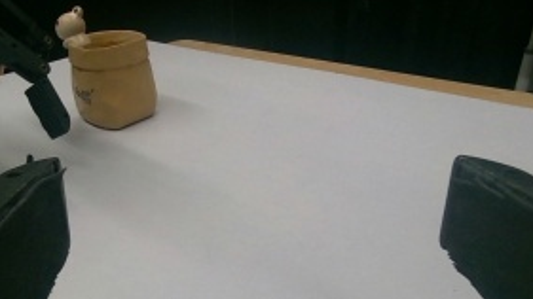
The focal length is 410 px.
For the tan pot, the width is 0.07 meters.
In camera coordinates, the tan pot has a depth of 0.36 meters.
